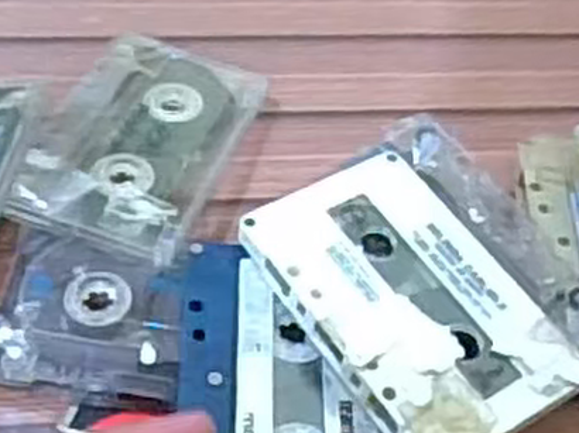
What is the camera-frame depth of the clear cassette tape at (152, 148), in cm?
38.1
